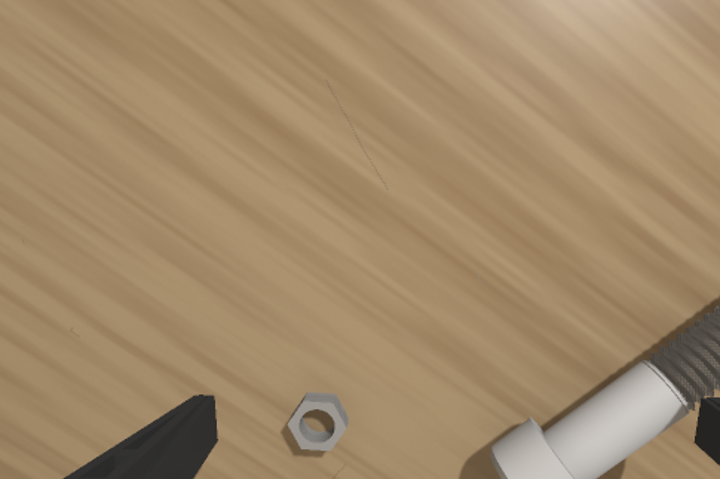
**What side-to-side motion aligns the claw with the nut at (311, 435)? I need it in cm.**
Left: 3.5 cm

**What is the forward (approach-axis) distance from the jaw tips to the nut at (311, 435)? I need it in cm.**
2.0 cm

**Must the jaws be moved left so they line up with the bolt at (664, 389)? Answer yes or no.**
No

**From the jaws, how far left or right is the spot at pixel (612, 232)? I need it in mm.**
Right: 40 mm

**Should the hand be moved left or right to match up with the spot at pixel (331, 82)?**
Left

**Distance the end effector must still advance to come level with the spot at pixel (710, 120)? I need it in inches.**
1.1 in

